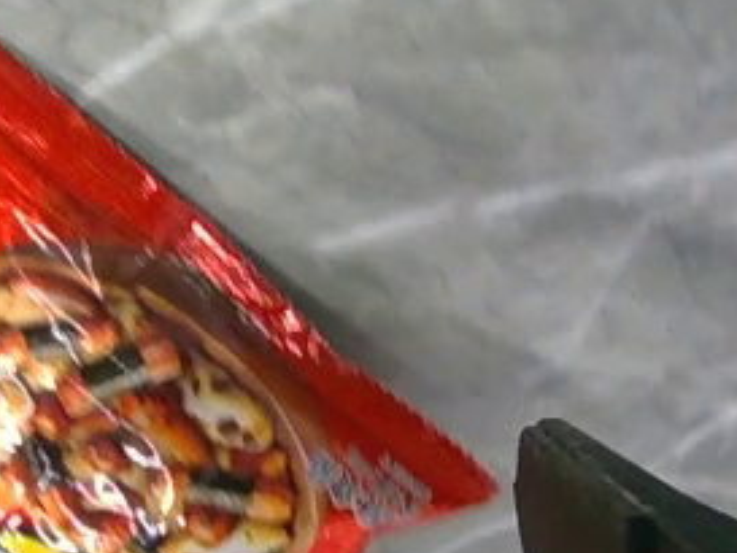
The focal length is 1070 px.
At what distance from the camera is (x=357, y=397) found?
182 millimetres

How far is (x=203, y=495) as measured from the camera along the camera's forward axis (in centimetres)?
17.5

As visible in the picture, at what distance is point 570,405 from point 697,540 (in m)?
0.108

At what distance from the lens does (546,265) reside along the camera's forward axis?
0.612 ft

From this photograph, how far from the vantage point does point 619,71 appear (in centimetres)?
16.5

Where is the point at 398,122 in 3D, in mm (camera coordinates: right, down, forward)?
(4, -24, 171)

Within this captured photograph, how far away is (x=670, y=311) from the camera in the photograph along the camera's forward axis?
0.191 m

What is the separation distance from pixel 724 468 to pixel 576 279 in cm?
5.7

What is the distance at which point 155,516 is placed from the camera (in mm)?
177

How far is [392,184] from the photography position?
178 mm

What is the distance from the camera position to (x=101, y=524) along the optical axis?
7.03 inches

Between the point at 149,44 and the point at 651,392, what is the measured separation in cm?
11.1

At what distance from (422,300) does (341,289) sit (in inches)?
0.57

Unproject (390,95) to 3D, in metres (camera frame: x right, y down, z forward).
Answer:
(0.003, -0.028, 0.168)

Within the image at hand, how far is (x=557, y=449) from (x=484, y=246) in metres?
0.061

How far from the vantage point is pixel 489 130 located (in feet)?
0.563

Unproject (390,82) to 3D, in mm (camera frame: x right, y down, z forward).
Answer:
(3, -30, 167)
